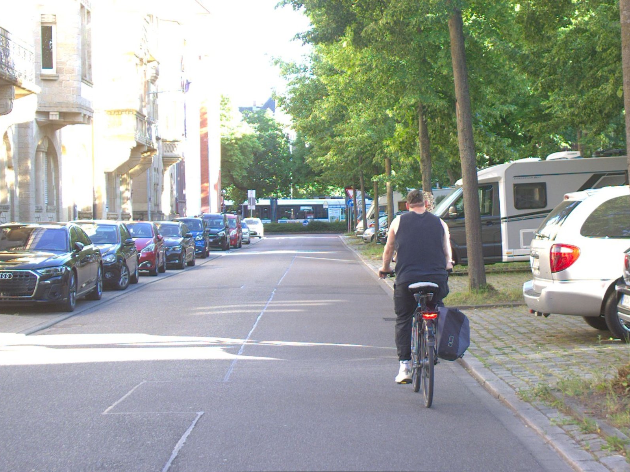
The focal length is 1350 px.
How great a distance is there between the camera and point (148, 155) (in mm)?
51617

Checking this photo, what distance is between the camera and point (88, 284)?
23.0m

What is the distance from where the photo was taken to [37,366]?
13.7 m

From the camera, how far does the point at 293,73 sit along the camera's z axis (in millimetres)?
47601

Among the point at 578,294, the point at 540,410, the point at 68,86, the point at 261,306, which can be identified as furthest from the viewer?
the point at 68,86

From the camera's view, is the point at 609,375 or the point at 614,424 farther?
the point at 609,375

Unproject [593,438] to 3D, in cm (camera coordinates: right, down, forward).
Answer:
(183, 132, 884)

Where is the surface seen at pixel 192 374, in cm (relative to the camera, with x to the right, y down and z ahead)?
(-114, 129, 1259)

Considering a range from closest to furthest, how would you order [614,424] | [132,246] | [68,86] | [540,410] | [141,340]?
[614,424], [540,410], [141,340], [132,246], [68,86]

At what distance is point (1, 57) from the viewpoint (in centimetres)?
3188

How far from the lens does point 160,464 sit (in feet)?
26.2

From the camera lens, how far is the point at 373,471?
7.81 meters

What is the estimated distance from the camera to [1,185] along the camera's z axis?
31.7 m

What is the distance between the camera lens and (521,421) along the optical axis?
10012 millimetres

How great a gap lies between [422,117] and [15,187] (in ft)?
36.3

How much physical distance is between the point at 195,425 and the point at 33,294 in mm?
12818

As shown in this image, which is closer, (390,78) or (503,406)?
(503,406)

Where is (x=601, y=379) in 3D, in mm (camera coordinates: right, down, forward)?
(2360, 1174, 11093)

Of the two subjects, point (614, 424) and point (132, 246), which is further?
point (132, 246)

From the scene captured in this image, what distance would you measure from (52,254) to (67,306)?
915 millimetres

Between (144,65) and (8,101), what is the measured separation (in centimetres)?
1926

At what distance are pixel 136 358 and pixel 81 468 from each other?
6291 millimetres

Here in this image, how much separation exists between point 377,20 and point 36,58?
407 inches
